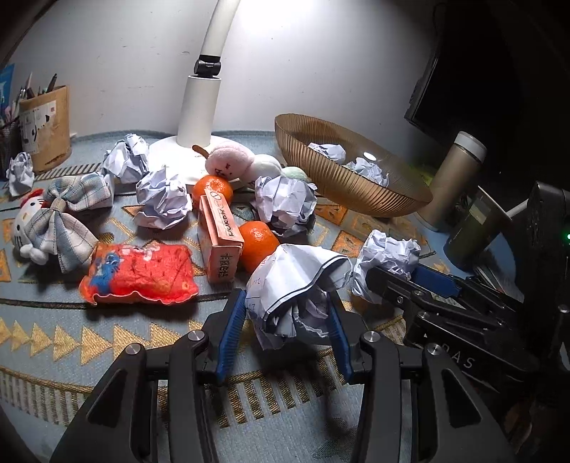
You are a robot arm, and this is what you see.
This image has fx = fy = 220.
- camera to pixel (369, 84) distance pls
- I'd say 35.6 centimetres.
- What's the depth of the lined paper wad at pixel (295, 285) in this frame?
- Maybe 9.3 centimetres.
- So how far is the lined paper wad at pixel (295, 285) from pixel (296, 395)?
- Estimated: 8.0 centimetres.
- Need depth of pixel (296, 395) from the camera.
- 11.1 centimetres from the camera.
